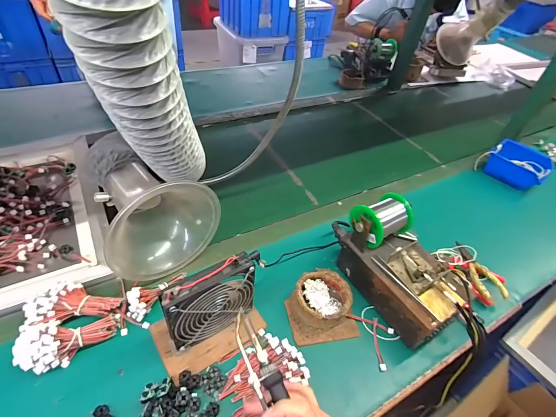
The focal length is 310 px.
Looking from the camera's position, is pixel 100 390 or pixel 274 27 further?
pixel 274 27

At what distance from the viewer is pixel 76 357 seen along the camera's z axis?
1.336 ft

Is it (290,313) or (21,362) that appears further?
(290,313)

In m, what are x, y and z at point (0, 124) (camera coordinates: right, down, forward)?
(-1.139, -0.343, 1.272)

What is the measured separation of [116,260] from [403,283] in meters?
0.411

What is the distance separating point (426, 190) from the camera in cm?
103.1

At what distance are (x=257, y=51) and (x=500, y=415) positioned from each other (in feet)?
8.813

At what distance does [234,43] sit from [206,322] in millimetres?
2655

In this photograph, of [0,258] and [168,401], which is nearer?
[168,401]

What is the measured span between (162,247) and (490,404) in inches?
41.89

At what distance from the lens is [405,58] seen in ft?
3.627

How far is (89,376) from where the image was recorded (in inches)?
15.77

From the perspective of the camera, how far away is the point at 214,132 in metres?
0.874

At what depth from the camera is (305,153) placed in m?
0.872

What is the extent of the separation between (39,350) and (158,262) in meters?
0.167

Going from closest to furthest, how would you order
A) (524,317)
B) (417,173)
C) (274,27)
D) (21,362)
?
(21,362) < (417,173) < (524,317) < (274,27)

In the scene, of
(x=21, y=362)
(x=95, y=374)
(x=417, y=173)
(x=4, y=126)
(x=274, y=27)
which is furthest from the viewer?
(x=274, y=27)

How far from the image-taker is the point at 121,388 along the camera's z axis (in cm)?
39.5

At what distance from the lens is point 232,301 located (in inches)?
16.51

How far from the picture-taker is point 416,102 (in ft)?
4.146

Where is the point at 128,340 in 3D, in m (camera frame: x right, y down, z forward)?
(-0.208, 0.184, 0.432)

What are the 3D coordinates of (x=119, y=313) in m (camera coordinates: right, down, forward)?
(-0.231, 0.153, 0.453)

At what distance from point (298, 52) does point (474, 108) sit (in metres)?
0.978
